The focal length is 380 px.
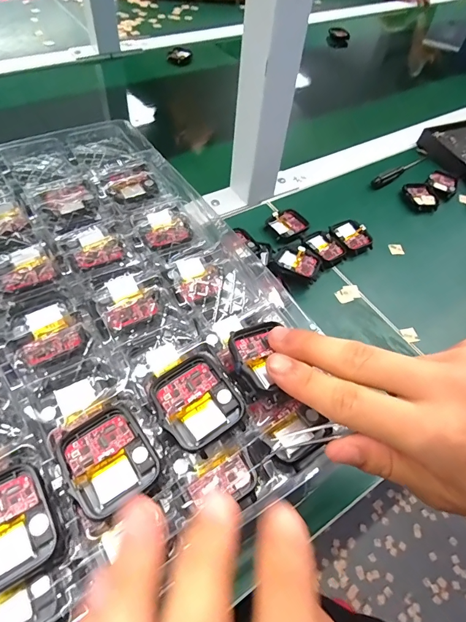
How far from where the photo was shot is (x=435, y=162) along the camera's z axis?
0.544m

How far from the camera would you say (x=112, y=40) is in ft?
2.098

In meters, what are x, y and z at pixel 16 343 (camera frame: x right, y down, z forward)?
(-0.122, 0.018, 0.214)

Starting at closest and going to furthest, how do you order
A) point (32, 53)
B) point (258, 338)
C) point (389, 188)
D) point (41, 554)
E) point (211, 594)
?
point (211, 594)
point (41, 554)
point (258, 338)
point (389, 188)
point (32, 53)

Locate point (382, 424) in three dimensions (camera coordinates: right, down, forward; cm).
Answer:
(6.7, 5.1, 17.1)

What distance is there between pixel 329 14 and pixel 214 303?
1.275 meters

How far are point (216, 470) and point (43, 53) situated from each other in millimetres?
748

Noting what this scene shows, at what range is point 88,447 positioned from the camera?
0.180 metres

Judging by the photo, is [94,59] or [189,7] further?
[189,7]

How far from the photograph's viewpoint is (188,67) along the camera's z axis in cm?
66.4

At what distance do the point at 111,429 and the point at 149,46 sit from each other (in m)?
0.730

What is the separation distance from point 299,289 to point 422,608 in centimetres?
87.5

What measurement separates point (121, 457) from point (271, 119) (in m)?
0.332

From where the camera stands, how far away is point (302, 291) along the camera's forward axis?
0.378m

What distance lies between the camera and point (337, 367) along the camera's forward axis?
0.190 meters

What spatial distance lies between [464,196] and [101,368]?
1.674ft

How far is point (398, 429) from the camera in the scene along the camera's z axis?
0.167 m

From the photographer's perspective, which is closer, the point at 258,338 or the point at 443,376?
the point at 443,376

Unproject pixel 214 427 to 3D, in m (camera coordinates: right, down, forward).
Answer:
(-0.009, 0.058, 0.188)

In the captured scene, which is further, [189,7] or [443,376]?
[189,7]

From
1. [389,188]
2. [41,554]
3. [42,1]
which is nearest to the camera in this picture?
[41,554]

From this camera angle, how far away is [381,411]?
17.2 cm

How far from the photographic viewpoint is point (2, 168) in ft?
0.937
